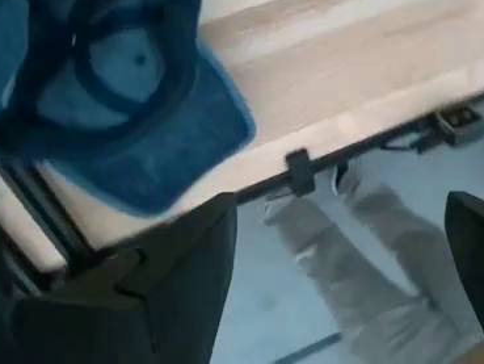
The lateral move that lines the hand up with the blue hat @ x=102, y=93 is 16.1 centimeters left.
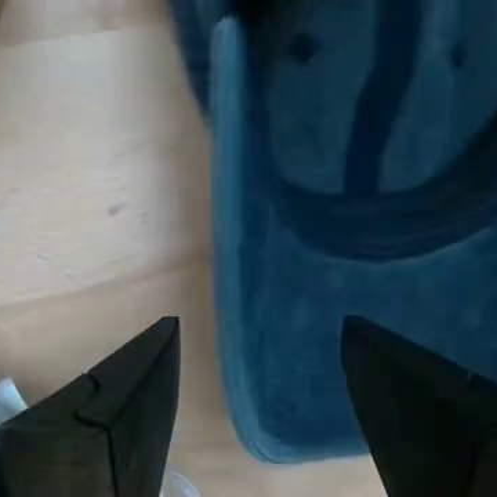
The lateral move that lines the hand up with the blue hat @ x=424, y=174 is 7.2 centimeters right.
